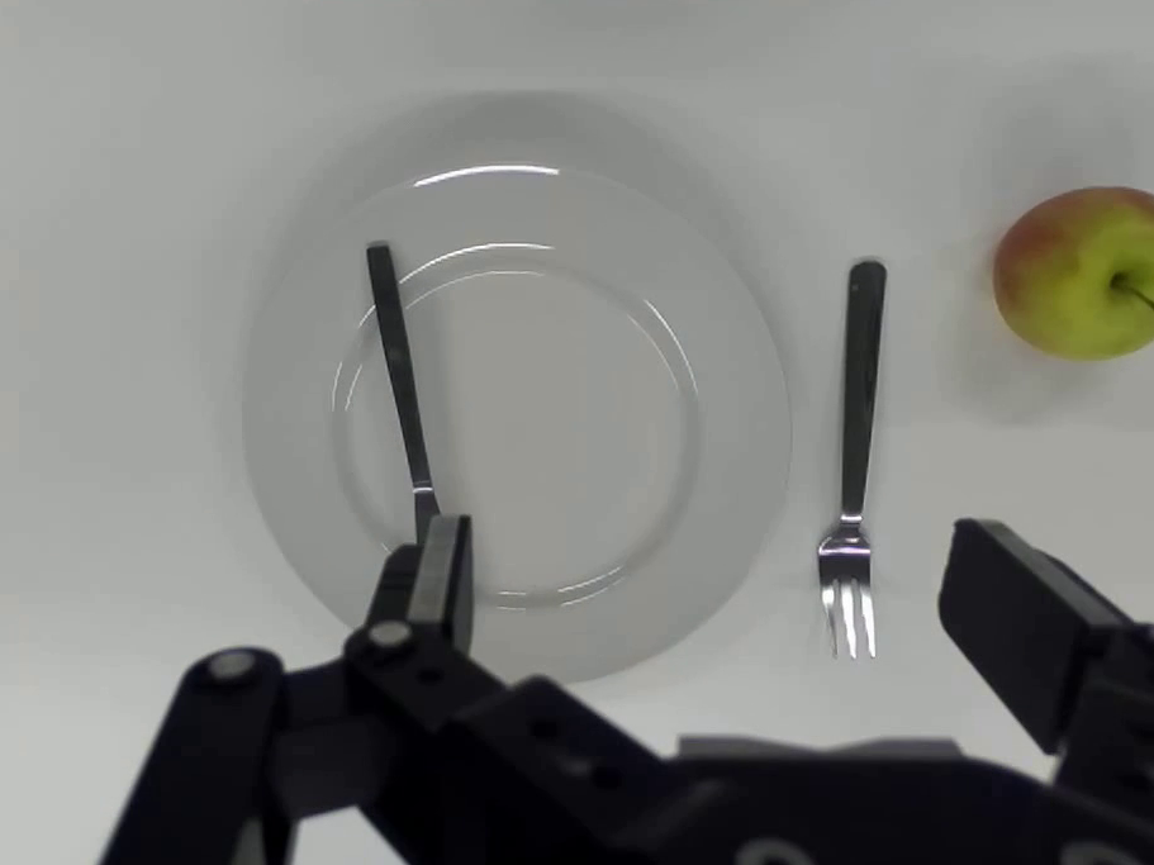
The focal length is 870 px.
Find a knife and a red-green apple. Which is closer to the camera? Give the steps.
Knife: at (398, 355), depth ≈ 39.2 cm
Red-green apple: at (1090, 279), depth ≈ 32.0 cm
Depths: 32.0 < 39.2
Answer: red-green apple
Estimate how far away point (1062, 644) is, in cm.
12.2
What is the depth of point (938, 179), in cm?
37.4
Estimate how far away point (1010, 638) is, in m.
0.137
